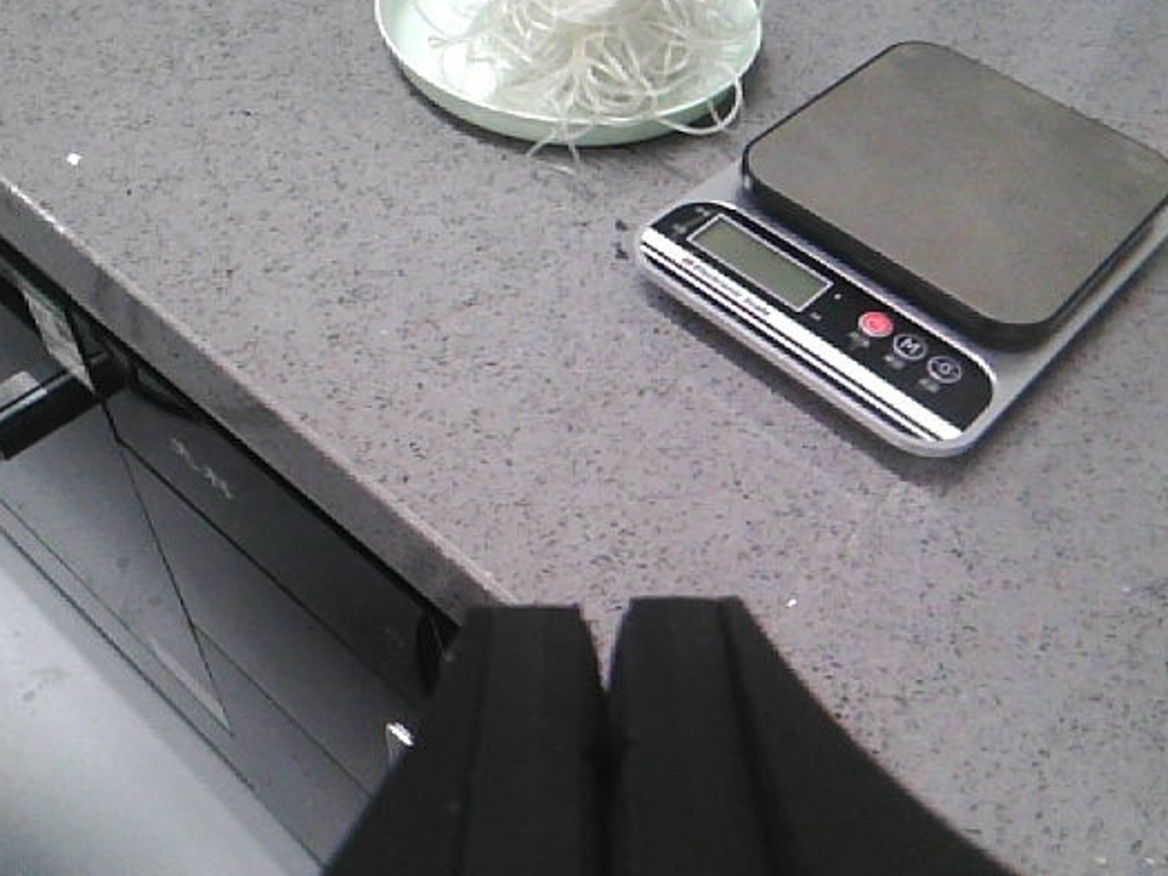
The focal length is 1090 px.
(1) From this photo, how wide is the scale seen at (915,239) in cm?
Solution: 14.2 centimetres
